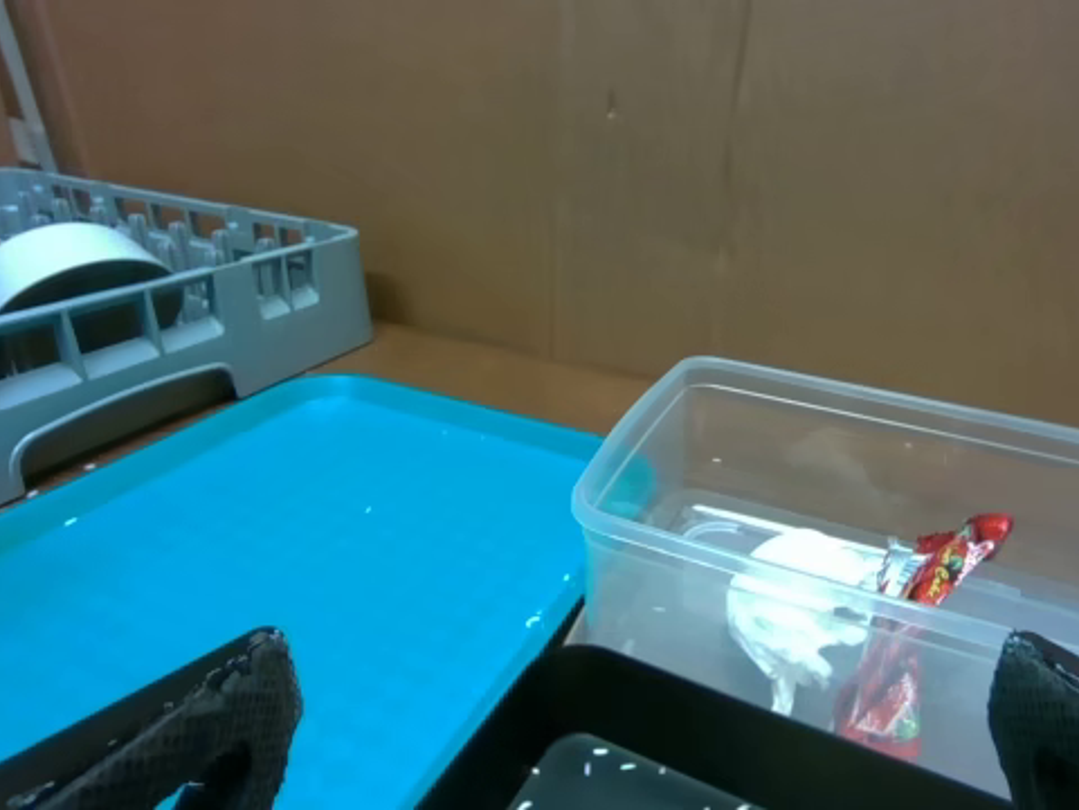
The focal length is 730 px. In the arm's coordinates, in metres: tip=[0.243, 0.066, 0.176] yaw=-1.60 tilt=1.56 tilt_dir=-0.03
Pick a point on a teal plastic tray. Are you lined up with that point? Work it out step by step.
Teal plastic tray: at (345, 516)
Going straight down, the gripper lands: below the image
Error right in the image ≈ -0.164 m
Error up in the image ≈ 0.290 m
Image right, in the arm's axes = (cos(yaw), sin(yaw)) = (cos(-1.60), sin(-1.60)) = (-0.029, -1.000)
Image up, in the arm's axes = (-sin(yaw), cos(yaw)) = (1.000, -0.029)
Move = error right × image right + error up × image up = -0.164 × (-0.029, -1.000) + 0.290 × (1.000, -0.029) = (0.295, 0.156) m
New position = tip + move = (0.243, 0.066) + (0.295, 0.156) = (0.538, 0.222) m
Distance to move = √(0.295² + 0.156²) = 0.334 m
Lined up (within 0.02 m)? 0.334 ≥ 0.02, so no
